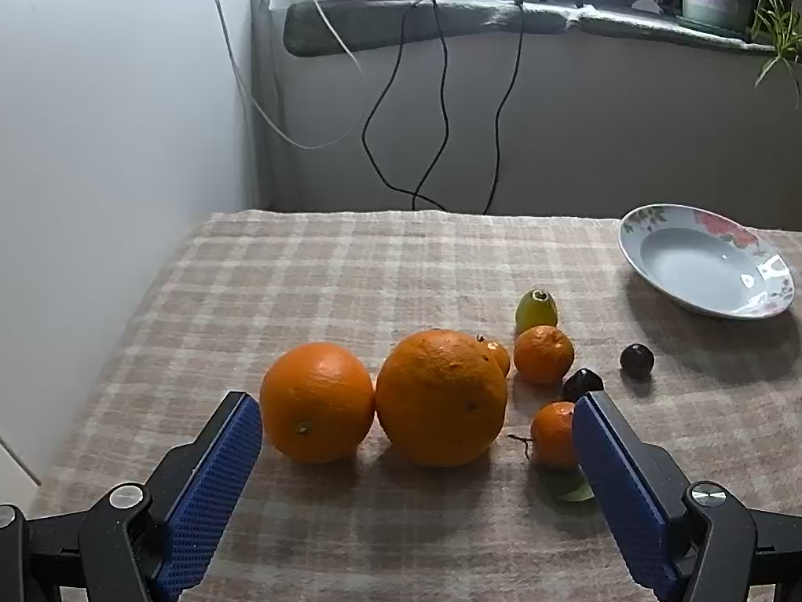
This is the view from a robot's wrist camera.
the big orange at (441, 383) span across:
68mm.
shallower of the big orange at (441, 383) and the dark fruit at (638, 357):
The big orange.
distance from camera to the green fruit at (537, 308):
334mm.
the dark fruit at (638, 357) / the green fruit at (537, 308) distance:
81mm.
